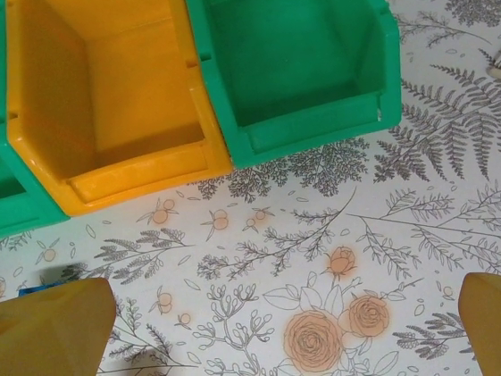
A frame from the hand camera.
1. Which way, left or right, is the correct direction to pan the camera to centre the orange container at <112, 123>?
Left
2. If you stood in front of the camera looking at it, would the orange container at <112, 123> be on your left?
No
